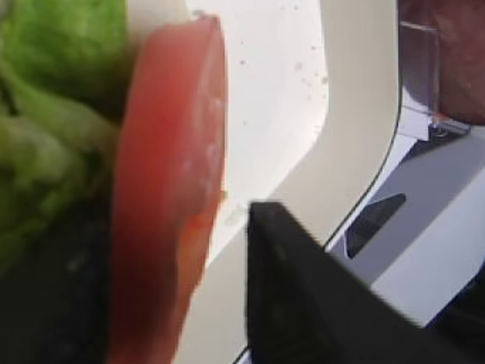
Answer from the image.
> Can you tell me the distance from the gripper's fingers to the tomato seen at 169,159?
23 millimeters
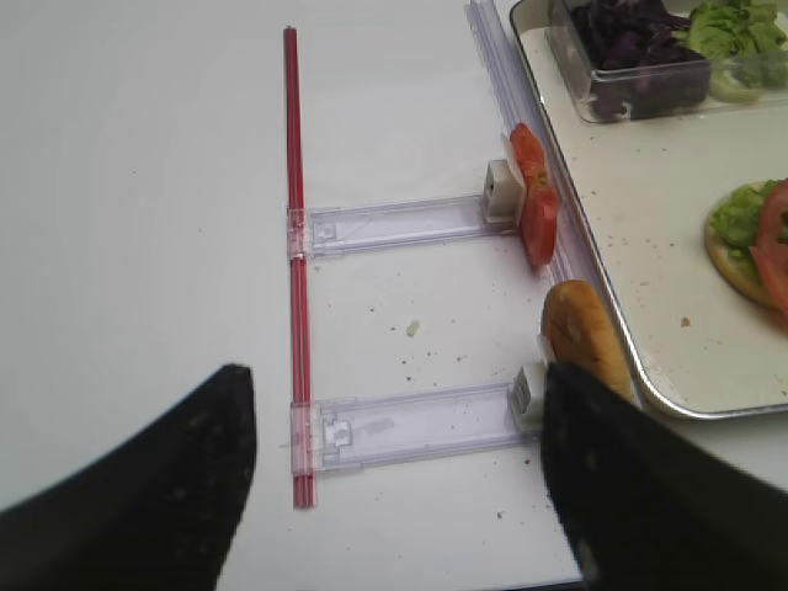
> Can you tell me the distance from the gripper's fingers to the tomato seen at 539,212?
251 millimeters
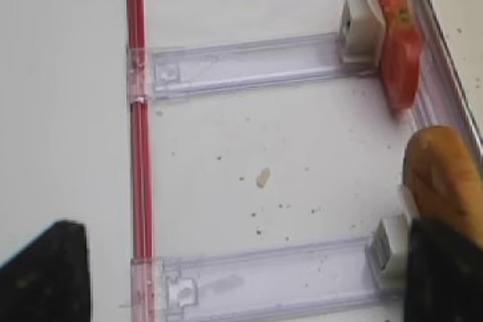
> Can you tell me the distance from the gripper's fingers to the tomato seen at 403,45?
249 millimeters
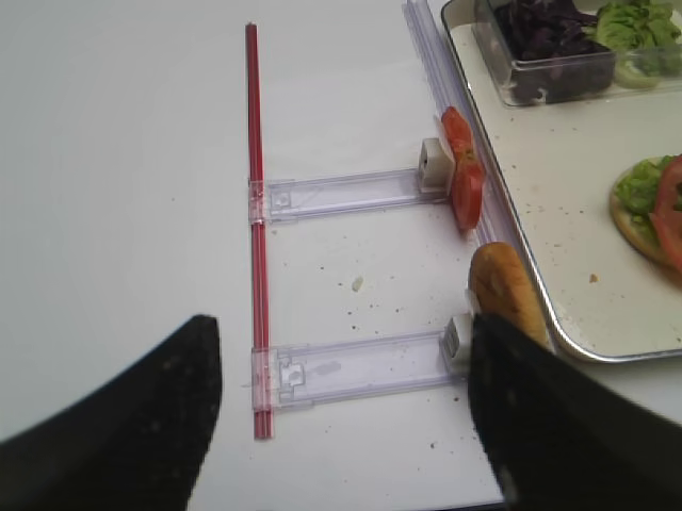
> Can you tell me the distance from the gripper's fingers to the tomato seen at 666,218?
316 millimeters
